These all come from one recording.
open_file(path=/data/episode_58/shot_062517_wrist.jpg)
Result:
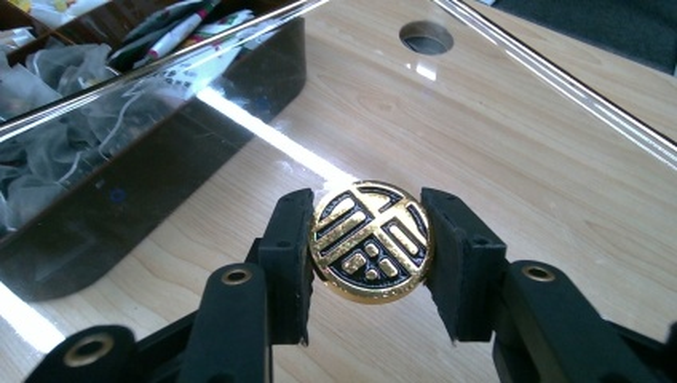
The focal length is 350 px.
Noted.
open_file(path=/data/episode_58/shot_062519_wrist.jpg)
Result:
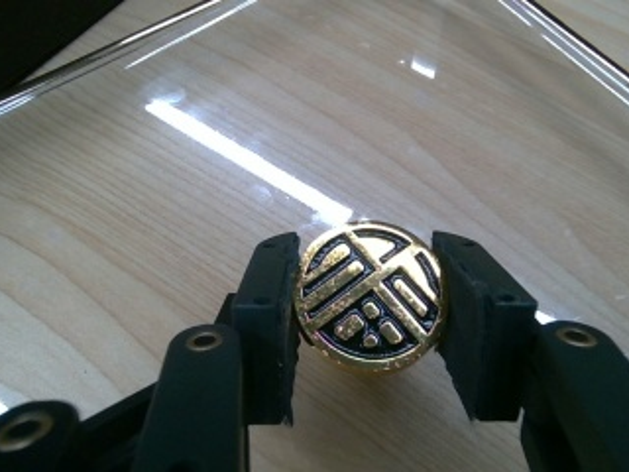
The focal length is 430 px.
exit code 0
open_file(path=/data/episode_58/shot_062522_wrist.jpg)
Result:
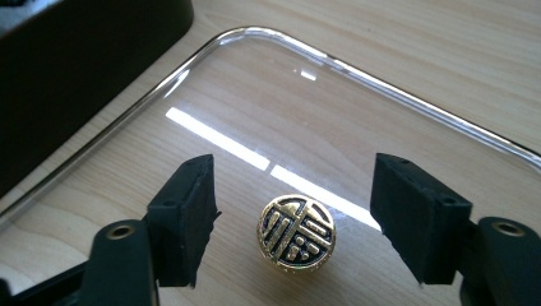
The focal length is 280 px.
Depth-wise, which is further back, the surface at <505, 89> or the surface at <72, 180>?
The surface at <505, 89>.
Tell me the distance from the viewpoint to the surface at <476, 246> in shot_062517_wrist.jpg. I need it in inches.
Roughly 2.8 in.
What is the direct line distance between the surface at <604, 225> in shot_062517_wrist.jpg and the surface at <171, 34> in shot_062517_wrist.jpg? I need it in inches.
Roughly 12.2 in.
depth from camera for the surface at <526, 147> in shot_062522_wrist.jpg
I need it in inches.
Roughly 6.7 in.
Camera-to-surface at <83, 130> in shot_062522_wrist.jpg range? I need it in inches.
Roughly 6.7 in.
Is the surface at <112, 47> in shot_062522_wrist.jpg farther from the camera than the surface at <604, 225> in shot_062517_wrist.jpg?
Nope.
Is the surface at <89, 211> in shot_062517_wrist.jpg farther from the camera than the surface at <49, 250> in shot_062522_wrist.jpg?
Yep.
